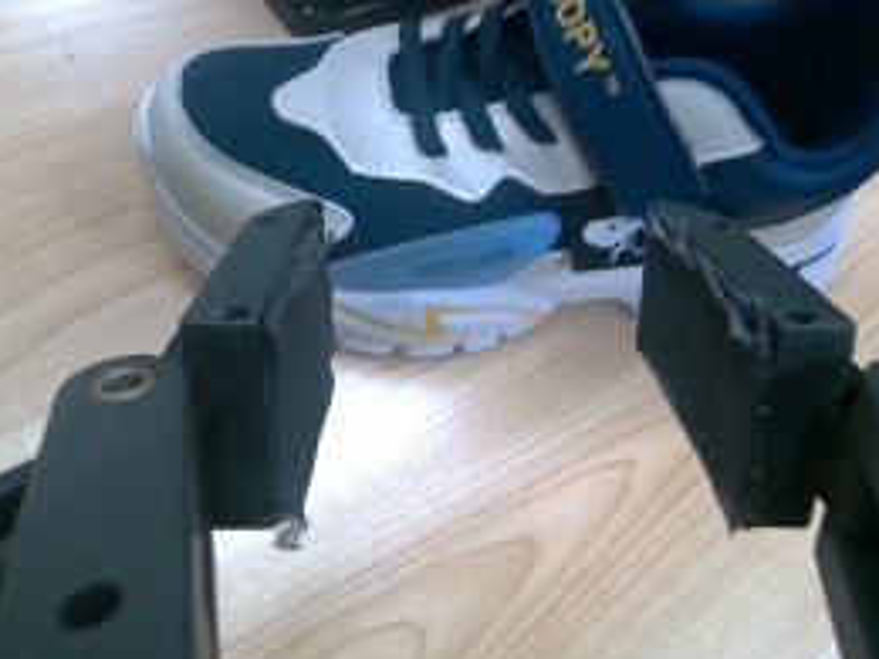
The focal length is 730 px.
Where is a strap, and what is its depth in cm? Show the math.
Location: (589, 52)
Endpoints: (556, 92), (643, 56)
Apparent size = √((643 - 556)² + (92 - 56)²) = 94 px
Actual size ≈ 2.1 cm
Distance = focal length · actual size / apparent size = 730 · 2.1 / 94 = 16.3 cm
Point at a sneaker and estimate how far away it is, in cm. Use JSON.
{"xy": [491, 130], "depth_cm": 18.1}
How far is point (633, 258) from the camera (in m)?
0.193
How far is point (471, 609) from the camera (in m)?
0.183
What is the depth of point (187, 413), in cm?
7.0
